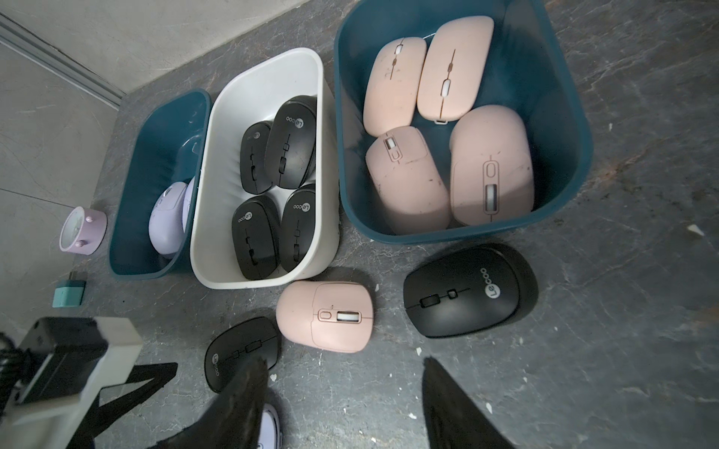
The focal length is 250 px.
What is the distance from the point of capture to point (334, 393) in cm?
24.0

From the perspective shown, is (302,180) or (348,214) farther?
(302,180)

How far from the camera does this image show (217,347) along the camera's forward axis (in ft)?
0.899

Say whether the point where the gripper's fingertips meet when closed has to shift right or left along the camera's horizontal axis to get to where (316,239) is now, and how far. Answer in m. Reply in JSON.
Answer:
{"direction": "left", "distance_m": 0.025}

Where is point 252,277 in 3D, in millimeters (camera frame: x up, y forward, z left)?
(-56, 289, 107)

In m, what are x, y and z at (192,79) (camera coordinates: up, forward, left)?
(0.265, 0.492, 0.299)

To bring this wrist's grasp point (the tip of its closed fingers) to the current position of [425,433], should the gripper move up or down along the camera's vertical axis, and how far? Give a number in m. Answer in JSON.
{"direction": "down", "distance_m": 0.106}

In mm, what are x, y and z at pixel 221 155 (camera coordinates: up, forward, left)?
(82, 319, 157)

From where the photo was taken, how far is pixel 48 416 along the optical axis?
0.136 metres

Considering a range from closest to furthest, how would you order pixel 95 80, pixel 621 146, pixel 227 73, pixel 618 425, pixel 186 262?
pixel 618 425 → pixel 621 146 → pixel 186 262 → pixel 227 73 → pixel 95 80

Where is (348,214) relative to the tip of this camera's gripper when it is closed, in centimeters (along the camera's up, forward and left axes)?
(5.9, 10.9, -0.2)

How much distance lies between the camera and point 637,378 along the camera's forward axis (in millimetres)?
164

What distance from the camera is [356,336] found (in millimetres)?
220

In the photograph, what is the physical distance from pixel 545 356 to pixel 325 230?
19.0cm

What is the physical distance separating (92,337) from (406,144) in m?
0.258

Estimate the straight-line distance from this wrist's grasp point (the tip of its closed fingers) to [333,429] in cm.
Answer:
18.6

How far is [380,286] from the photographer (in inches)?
9.67

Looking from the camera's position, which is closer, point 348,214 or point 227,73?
point 348,214

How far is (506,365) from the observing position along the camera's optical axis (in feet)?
0.631

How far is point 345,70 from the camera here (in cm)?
25.9

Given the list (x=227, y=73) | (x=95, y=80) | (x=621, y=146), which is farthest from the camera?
(x=95, y=80)

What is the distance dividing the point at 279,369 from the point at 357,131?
0.248 m

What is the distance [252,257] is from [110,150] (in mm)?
545

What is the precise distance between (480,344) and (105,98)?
914 mm

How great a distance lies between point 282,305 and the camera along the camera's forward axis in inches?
9.91

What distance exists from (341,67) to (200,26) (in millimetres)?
421

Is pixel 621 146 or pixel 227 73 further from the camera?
pixel 227 73
